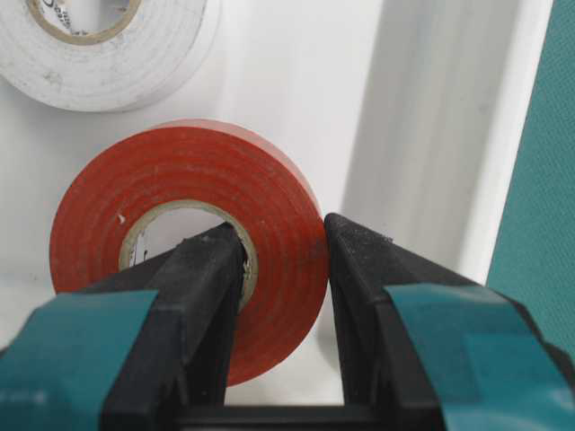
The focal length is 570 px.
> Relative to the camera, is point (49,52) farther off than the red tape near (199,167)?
yes
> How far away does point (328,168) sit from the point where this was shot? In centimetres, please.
19.6cm.
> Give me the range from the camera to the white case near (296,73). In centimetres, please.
Roughly 19.2cm from the viewpoint.
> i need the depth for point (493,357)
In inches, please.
Around 2.7in.
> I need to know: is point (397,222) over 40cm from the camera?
no
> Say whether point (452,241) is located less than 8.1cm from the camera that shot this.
no
